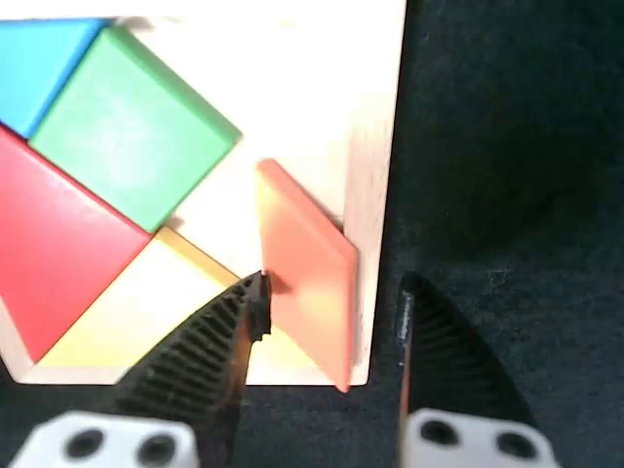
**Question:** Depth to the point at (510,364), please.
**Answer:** 15.3 cm

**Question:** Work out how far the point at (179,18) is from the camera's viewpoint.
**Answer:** 9.7 cm

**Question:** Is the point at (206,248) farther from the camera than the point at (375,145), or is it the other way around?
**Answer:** The point at (206,248)

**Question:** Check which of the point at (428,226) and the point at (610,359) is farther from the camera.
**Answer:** The point at (610,359)

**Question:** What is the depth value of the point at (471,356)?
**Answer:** 9.4 cm

